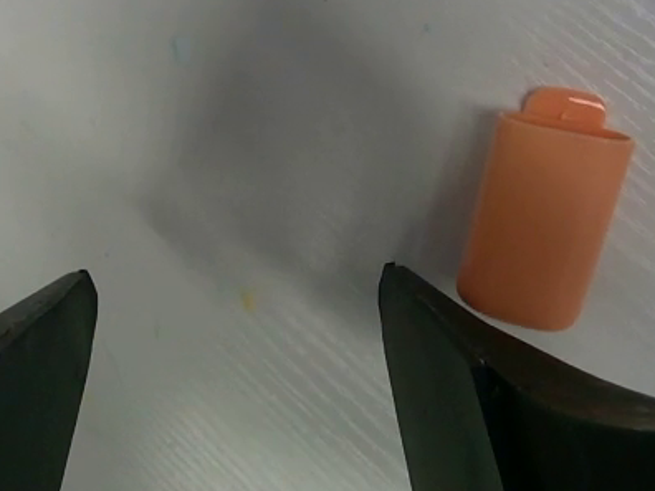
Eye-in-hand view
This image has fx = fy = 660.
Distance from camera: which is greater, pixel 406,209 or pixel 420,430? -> pixel 406,209
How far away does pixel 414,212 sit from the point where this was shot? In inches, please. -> 5.6 in
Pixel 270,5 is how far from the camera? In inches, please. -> 5.4 in
